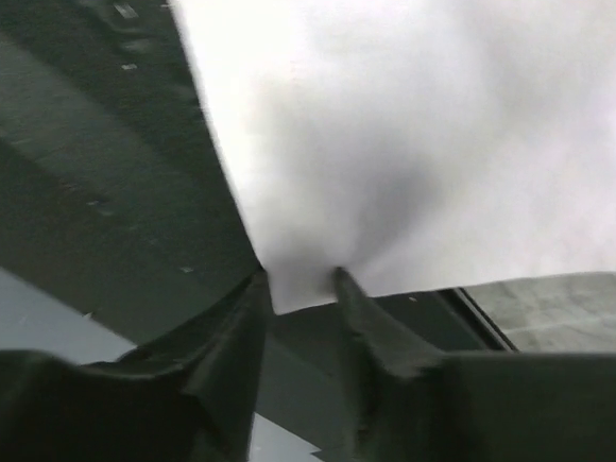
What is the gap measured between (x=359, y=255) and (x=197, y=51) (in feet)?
0.262

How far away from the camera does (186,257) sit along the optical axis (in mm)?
146

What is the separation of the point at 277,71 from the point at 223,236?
0.189ft

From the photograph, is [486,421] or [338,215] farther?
[338,215]

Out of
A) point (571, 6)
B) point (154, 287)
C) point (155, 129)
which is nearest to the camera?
point (571, 6)

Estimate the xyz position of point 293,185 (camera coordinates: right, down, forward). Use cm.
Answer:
(-0.4, -1.4, 12.6)

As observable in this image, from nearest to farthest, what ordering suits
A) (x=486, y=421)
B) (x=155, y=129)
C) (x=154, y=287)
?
(x=486, y=421), (x=155, y=129), (x=154, y=287)

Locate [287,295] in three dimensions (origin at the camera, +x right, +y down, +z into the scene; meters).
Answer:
(-0.008, 0.024, 0.156)

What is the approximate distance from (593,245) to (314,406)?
14.1cm

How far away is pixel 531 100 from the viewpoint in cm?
10.6

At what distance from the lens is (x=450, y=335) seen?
16.9 cm

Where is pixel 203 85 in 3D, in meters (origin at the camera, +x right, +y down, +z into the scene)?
(-0.027, -0.037, 0.108)

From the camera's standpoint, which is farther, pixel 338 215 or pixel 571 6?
pixel 338 215

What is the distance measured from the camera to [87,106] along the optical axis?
11.2cm

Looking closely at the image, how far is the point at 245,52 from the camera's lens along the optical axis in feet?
0.338

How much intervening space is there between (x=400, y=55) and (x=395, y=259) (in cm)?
6.8

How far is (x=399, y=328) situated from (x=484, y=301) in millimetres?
79

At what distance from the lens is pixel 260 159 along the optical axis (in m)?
0.121

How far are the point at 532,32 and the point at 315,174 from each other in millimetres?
65

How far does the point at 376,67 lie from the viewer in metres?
0.104

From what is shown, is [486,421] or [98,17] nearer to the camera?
[486,421]

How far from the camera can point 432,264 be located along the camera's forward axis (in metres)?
0.145

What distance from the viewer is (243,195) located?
0.129m
